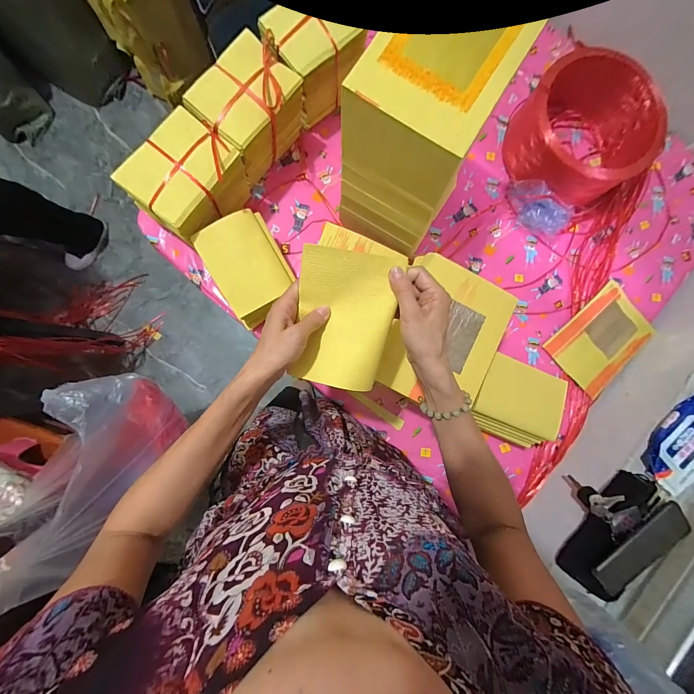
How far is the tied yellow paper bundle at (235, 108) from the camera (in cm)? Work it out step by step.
Edge pixels: (208, 69), (290, 147)
Real span ≈ 21.3 cm
Span in pixels = √((290 − 208)² + (147 − 69)²) = 113 px
Focal length ≈ 310 px
Depth = focal length × real span / span in pixels = 310 × 21.3 / 113 = 58.4 cm
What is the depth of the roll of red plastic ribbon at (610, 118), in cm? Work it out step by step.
Edge pixels: (613, 50), (515, 181)
Real span ≈ 34.7 cm
Span in pixels = √((613 − 515)² + (181 − 50)²) = 164 px
Depth = focal length × real span / span in pixels = 310 × 34.7 / 164 = 65.6 cm
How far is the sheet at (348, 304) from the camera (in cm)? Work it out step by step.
Edge pixels: (353, 252), (334, 387)
Real span ≈ 16.4 cm
Span in pixels = √((353 − 334)² + (387 − 252)²) = 136 px
Depth = focal length × real span / span in pixels = 310 × 16.4 / 136 = 37.4 cm
